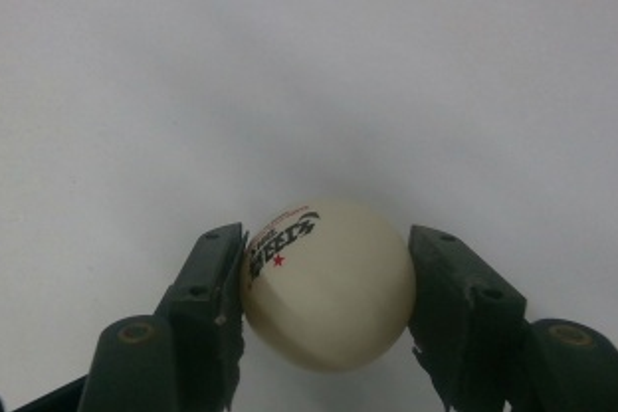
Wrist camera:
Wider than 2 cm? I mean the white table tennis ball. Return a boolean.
true
